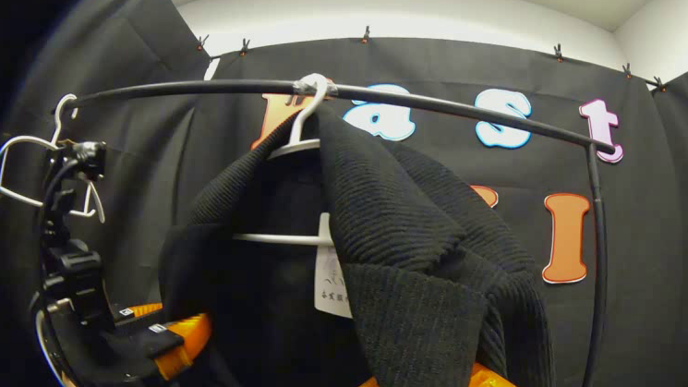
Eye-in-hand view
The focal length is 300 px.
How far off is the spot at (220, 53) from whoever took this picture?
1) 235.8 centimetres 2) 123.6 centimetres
2
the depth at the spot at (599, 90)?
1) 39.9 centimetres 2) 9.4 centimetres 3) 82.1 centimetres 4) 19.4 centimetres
3
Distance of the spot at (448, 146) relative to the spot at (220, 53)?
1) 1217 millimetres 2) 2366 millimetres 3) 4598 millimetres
1
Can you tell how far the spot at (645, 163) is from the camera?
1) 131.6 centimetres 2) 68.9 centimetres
2
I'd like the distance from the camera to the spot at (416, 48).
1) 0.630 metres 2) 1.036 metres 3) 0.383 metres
2
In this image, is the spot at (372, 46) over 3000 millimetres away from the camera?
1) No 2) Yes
1
